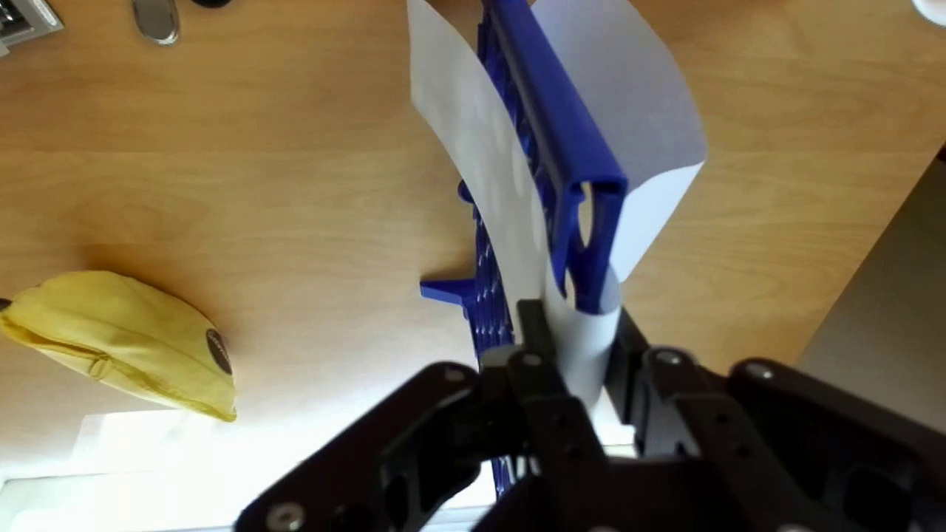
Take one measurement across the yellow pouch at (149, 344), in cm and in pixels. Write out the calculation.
Actual size ≈ 17.9 cm
Edges: (24, 291), (232, 379)
Size in the image = √((232 - 24)² + (379 - 291)²) = 226 px
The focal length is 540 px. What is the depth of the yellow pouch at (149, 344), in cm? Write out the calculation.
Distance = focal length × actual size / size in the image = 540 × 17.9 / 226 = 42.8 cm
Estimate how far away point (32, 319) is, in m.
0.369
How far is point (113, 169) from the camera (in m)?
0.382
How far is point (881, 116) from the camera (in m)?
0.402
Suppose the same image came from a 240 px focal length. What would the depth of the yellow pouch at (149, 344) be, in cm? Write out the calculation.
Distance = focal length × actual size / size in the image = 240 × 17.9 / 226 = 19.0 cm
